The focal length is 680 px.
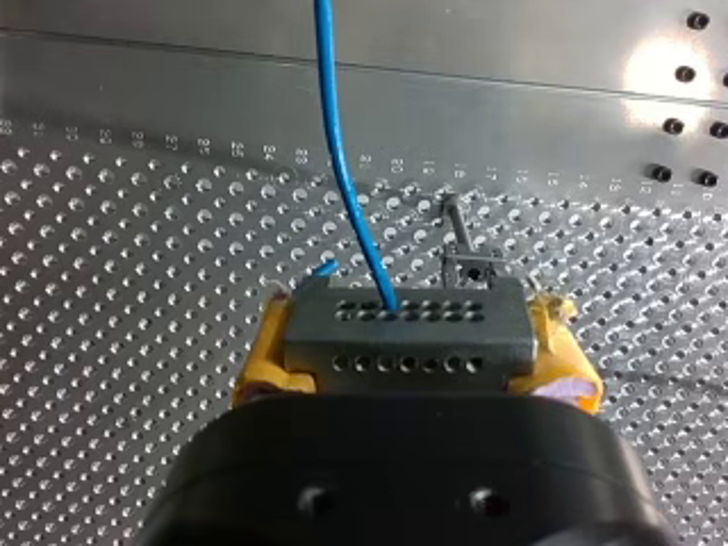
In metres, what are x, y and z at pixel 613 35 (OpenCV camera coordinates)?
(0.148, -0.142, 0.404)

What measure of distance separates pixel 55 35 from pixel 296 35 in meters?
0.14

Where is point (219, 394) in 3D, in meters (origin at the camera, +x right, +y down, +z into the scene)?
(-0.105, 0.089, 0.506)

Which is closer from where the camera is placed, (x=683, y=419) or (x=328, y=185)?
(x=328, y=185)

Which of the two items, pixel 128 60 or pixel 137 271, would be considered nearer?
pixel 128 60

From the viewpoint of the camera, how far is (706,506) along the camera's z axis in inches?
20.39

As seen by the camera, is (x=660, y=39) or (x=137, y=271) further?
(x=137, y=271)

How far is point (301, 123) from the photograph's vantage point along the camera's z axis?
434 mm

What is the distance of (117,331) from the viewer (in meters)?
0.49

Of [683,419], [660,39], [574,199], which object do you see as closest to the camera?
[660,39]

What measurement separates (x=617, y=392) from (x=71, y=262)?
391 mm

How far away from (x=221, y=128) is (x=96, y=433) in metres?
0.25

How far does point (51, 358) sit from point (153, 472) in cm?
11.3

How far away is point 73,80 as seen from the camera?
0.43 m

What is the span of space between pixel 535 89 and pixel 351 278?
170 mm

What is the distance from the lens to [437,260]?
1.507 feet

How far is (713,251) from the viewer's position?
1.464ft

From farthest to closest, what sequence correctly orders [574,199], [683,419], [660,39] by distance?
[683,419]
[574,199]
[660,39]

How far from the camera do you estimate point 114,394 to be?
507 mm

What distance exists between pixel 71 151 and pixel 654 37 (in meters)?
0.36

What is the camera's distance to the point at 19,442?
0.53 metres

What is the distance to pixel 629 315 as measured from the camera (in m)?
0.47

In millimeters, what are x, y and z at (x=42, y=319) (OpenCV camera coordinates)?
(-221, 32, 490)
